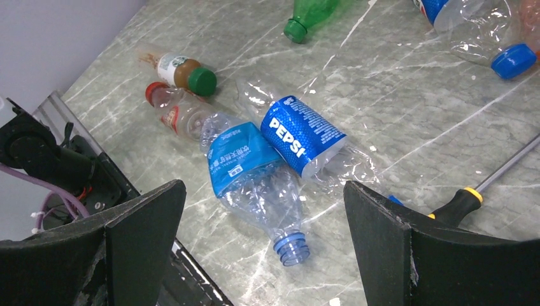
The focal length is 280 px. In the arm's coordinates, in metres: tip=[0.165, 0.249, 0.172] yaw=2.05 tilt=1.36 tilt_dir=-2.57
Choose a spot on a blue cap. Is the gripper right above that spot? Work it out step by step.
Blue cap: at (514, 60)
Going straight down, the gripper lands at: (329, 236)
Offset right in the image ≈ 0.193 m
Offset up in the image ≈ 0.142 m
Image right, in the arm's axes = (cos(yaw), sin(yaw)) = (cos(2.05), sin(2.05)) = (-0.461, 0.887)
Image up, in the arm's axes = (-sin(yaw), cos(yaw)) = (-0.887, -0.461)
Move = offset right · image right + offset up · image up = 0.193 · (-0.461, 0.887) + 0.142 · (-0.887, -0.461) = (-0.215, 0.106) m
Target = tip + move = (0.165, 0.249) + (-0.215, 0.106) = (-0.050, 0.355) m
Distance to move = √((-0.215)² + 0.106²) = 0.240 m
Lined up (within 0.02 m)? 0.240 ≥ 0.02, so no
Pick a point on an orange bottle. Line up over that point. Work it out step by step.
Orange bottle: at (183, 72)
Going straight down, the gripper lands at: (329, 236)
Offset right in the image ≈ -0.181 m
Offset up in the image ≈ 0.230 m
Image right, in the arm's axes = (cos(yaw), sin(yaw)) = (cos(2.05), sin(2.05)) = (-0.461, 0.887)
Image up, in the arm's axes = (-sin(yaw), cos(yaw)) = (-0.887, -0.461)
Move = offset right · image right + offset up · image up = -0.181 · (-0.461, 0.887) + 0.230 · (-0.887, -0.461) = (-0.121, -0.267) m
Target = tip + move = (0.165, 0.249) + (-0.121, -0.267) = (0.044, -0.018) m
Distance to move = √((-0.121)² + (-0.267)²) = 0.293 m
Already lined up (within 0.02 m)? 0.293 ≥ 0.02, so no
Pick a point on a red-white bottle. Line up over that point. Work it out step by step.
Red-white bottle: at (183, 109)
Going straight down, the gripper lands at: (329, 236)
Offset right in the image ≈ -0.158 m
Offset up in the image ≈ 0.152 m
Image right, in the arm's axes = (cos(yaw), sin(yaw)) = (cos(2.05), sin(2.05)) = (-0.461, 0.887)
Image up, in the arm's axes = (-sin(yaw), cos(yaw)) = (-0.887, -0.461)
Move = offset right · image right + offset up · image up = -0.158 · (-0.461, 0.887) + 0.152 · (-0.887, -0.461) = (-0.062, -0.210) m
Target = tip + move = (0.165, 0.249) + (-0.062, -0.210) = (0.103, 0.039) m
Distance to move = √((-0.062)² + (-0.210)²) = 0.219 m
Already lined up (within 0.02 m)? 0.219 ≥ 0.02, so no
